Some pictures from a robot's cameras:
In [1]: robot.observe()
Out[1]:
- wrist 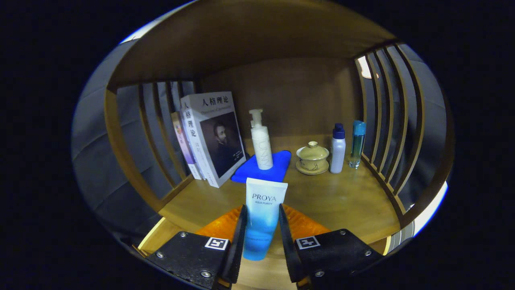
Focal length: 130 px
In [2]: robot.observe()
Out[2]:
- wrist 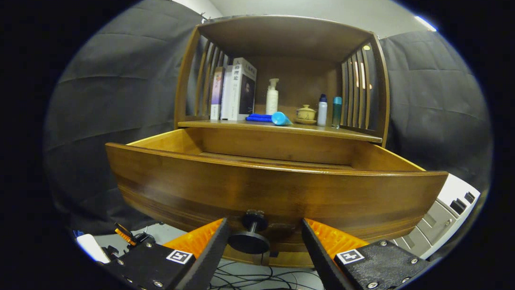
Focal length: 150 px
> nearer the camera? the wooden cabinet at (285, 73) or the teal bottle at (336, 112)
the teal bottle
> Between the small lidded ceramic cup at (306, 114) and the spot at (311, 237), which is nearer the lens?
the spot at (311, 237)
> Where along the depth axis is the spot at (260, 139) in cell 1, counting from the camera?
~322 mm
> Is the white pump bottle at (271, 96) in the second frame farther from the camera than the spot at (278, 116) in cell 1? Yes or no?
yes
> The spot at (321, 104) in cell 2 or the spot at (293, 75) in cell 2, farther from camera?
the spot at (293, 75) in cell 2
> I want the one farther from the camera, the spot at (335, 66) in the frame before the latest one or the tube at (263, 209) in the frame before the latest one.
the spot at (335, 66) in the frame before the latest one
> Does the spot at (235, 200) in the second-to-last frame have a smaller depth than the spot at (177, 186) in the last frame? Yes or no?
no
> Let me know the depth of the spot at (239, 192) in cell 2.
~134 mm
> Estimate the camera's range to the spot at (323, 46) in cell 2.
~429 mm
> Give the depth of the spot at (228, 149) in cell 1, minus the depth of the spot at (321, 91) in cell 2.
-241 mm
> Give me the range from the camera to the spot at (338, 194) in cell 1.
~220 mm
